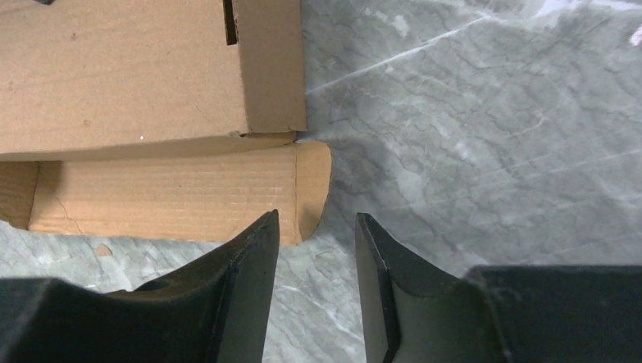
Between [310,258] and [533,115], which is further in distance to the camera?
[310,258]

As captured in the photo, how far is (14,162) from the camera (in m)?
0.209

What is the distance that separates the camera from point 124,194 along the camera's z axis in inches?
8.15

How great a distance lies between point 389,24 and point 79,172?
196 mm

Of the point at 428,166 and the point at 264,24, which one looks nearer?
the point at 264,24

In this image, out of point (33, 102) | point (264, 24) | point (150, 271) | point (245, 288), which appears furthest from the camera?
point (150, 271)

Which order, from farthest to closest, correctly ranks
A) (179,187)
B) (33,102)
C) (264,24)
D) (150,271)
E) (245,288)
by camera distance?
(150,271) > (179,187) > (33,102) > (264,24) > (245,288)

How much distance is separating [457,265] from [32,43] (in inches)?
7.98

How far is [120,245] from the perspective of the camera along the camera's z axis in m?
0.220

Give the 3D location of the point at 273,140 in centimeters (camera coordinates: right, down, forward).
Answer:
(-2.0, -1.7, 14.9)

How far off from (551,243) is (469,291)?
0.433 feet

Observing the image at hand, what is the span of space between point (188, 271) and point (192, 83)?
0.070m

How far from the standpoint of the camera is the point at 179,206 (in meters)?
0.196

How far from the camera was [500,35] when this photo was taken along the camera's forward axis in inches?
5.37

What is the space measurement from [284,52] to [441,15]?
6.6 cm

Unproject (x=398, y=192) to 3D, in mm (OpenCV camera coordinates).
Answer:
(35, 5, 159)

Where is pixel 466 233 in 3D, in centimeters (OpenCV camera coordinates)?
(6.3, 2.3, 15.2)

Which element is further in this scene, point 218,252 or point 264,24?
point 264,24

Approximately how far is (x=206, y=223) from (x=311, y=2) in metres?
0.123

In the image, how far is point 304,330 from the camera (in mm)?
185

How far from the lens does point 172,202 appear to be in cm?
19.7

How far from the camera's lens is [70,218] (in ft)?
0.716

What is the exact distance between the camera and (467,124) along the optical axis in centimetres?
14.5
